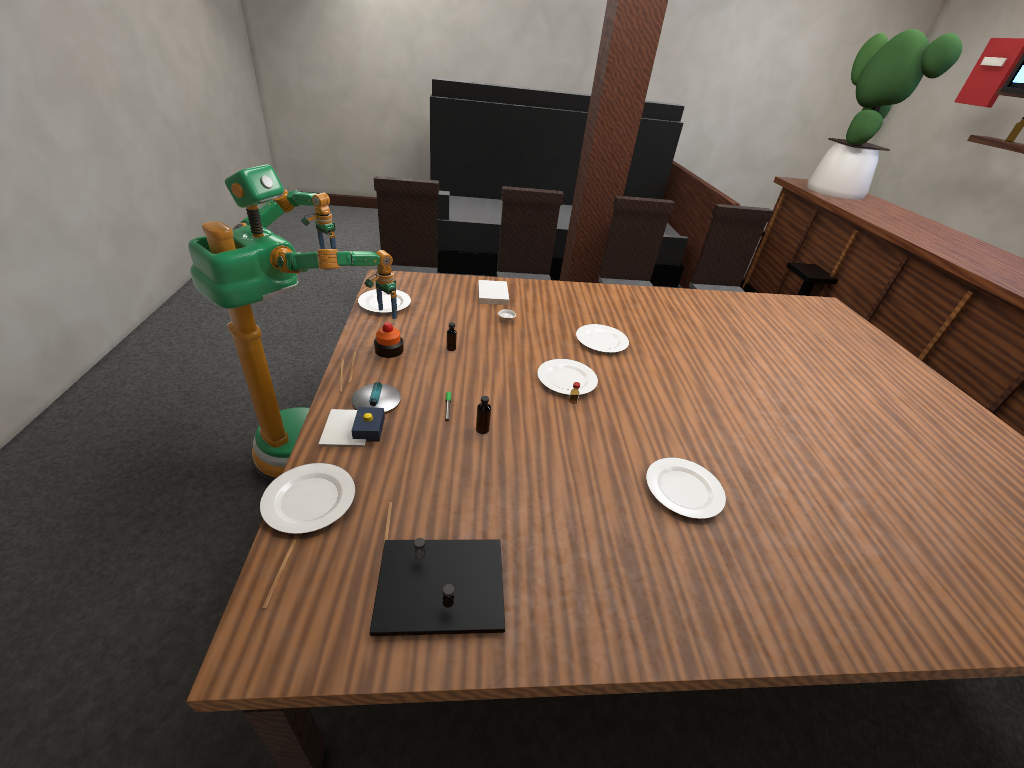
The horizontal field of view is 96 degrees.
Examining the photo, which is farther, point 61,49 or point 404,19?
point 404,19

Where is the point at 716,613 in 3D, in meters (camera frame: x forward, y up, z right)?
(1.224, -0.604, 0.538)

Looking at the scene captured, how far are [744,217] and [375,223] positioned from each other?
3.92 metres

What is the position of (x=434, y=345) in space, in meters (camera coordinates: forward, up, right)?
(2.111, 0.175, -0.352)

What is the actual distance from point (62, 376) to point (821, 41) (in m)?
7.56

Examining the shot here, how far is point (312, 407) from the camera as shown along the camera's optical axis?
1.71m

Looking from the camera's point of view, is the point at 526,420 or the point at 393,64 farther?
the point at 393,64

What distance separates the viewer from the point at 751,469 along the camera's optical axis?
5.474ft

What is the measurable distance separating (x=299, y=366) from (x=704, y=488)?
8.668 feet

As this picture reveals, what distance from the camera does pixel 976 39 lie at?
472.8 centimetres

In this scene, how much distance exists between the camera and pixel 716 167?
19.432 feet

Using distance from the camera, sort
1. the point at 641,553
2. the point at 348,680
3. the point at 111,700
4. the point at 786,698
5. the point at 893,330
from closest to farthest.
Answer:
1. the point at 348,680
2. the point at 641,553
3. the point at 111,700
4. the point at 786,698
5. the point at 893,330

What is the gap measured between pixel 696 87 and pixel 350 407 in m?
5.75

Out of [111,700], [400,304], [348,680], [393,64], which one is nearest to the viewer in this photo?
[348,680]

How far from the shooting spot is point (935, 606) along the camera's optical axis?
130.3 cm

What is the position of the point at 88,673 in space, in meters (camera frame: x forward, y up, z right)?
(1.625, -1.012, -1.481)

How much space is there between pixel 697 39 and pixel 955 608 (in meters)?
5.86

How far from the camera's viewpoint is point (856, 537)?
4.821 feet

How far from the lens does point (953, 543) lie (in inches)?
58.59

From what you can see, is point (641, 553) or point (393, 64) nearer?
point (641, 553)

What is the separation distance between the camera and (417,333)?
2178mm

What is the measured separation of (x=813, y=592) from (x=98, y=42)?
462.6cm

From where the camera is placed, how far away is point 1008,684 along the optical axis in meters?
1.90
